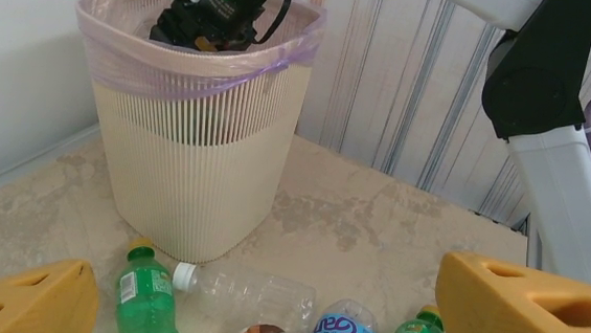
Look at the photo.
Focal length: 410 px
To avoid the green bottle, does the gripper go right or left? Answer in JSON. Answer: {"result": "right"}
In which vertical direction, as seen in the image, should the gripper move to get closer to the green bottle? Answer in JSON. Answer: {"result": "down"}
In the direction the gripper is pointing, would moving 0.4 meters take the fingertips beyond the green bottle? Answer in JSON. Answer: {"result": true}
